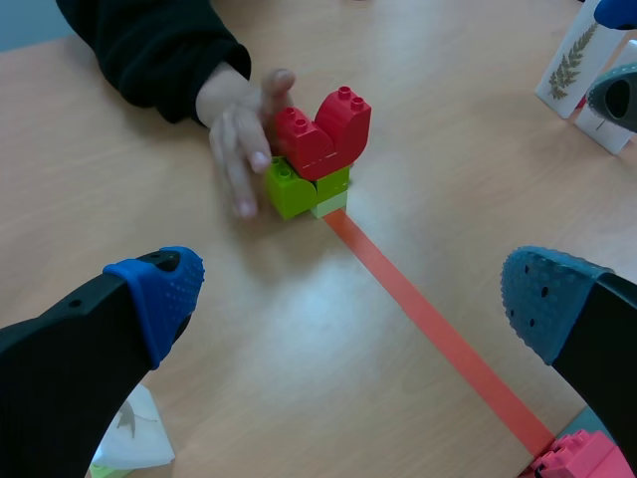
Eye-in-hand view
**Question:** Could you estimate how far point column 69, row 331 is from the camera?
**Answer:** Approximately 6.7 centimetres.

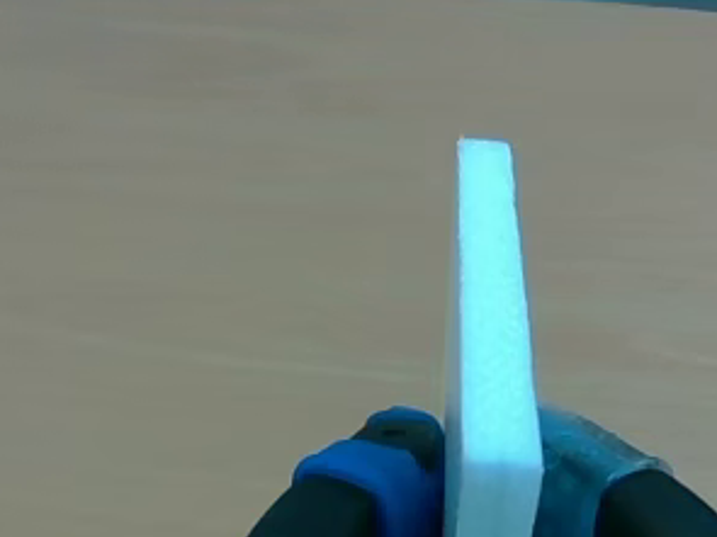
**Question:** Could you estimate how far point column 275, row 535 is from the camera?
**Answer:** Approximately 8.8 centimetres.

